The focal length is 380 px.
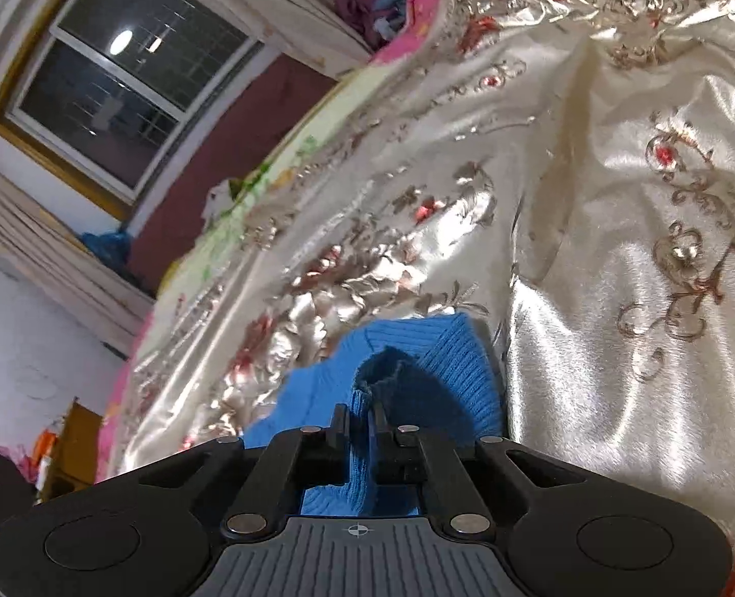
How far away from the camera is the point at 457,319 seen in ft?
0.716

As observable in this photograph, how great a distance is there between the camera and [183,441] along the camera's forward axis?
1.462ft

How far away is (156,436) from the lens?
51.9 centimetres

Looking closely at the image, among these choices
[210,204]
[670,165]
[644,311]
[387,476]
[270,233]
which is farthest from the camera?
[210,204]

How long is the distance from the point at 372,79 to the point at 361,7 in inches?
43.60

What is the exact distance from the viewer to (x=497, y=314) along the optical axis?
0.221 m

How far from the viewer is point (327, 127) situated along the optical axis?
80.5 centimetres

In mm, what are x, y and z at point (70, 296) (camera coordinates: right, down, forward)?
(-1861, -41, 1872)

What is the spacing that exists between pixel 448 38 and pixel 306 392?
0.636 meters

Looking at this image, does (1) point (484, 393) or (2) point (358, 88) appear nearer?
(1) point (484, 393)

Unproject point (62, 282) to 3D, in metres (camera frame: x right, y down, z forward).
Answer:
(-1.904, -0.135, 1.827)

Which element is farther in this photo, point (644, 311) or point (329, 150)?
point (329, 150)

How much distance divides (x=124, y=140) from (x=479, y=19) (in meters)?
2.354

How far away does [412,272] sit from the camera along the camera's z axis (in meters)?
0.301

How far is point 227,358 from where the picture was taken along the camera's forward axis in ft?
1.613

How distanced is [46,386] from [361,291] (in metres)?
2.258

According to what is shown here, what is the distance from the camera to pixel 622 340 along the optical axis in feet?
0.485

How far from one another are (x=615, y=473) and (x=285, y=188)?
738 mm

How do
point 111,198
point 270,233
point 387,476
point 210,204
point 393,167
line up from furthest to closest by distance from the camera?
point 111,198 → point 210,204 → point 270,233 → point 393,167 → point 387,476

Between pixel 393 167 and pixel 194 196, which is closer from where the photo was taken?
pixel 393 167

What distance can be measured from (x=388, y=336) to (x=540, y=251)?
0.378ft

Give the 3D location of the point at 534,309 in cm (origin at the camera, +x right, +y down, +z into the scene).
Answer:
(8.5, 0.5, 18.1)

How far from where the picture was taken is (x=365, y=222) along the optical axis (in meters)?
0.404
